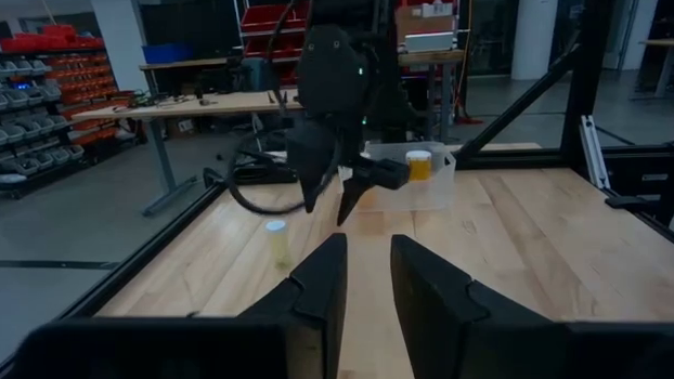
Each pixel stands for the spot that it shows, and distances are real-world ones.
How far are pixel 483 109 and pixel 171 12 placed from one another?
150.22 inches

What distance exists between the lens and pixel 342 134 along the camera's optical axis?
1.169 feet

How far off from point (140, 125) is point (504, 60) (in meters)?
5.21

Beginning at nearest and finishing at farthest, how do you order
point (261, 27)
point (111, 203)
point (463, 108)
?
point (111, 203)
point (261, 27)
point (463, 108)

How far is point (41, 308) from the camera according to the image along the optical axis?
174.1cm

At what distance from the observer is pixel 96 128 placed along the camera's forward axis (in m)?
4.07

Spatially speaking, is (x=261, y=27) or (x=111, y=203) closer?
(x=111, y=203)

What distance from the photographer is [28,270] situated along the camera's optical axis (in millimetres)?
2080

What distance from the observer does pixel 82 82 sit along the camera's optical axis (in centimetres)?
401.5

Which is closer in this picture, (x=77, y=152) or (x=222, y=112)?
(x=222, y=112)

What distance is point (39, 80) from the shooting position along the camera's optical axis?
144.34 inches

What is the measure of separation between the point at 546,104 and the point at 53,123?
5.57 metres

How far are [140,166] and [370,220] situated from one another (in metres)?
3.88

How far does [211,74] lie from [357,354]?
3.18m

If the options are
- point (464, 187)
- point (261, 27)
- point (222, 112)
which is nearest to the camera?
point (464, 187)

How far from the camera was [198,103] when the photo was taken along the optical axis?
245.6 centimetres

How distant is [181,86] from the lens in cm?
396.2

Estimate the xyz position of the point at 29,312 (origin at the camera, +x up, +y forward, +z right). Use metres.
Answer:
(-0.604, 1.723, -1.507)

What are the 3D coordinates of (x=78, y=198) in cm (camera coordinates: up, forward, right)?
(-8.1, 306.9, -225.6)

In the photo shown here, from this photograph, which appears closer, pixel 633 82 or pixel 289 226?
pixel 289 226

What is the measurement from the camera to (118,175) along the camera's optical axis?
11.607 ft

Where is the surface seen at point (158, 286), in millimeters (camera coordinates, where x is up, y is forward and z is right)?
(-126, 454, -231)

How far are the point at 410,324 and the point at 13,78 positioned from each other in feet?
15.71
